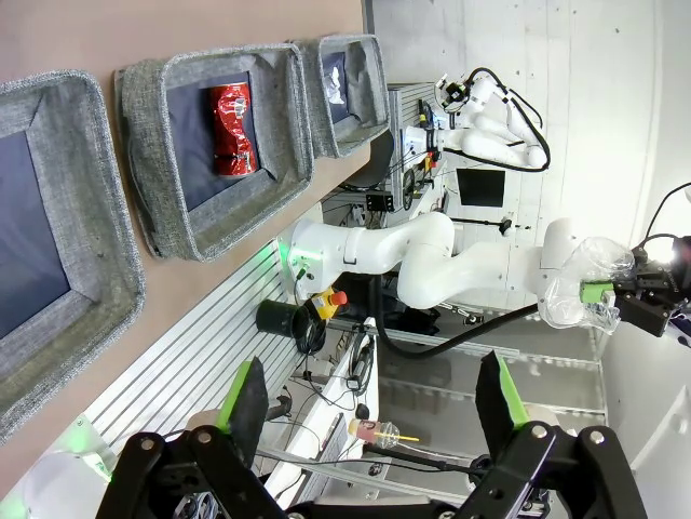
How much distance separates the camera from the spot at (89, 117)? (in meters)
0.244

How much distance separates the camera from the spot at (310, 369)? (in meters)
1.175

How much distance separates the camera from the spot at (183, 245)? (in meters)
0.382

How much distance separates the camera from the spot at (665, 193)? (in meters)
2.409

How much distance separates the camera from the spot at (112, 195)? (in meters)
0.276

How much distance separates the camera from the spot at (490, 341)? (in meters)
3.741

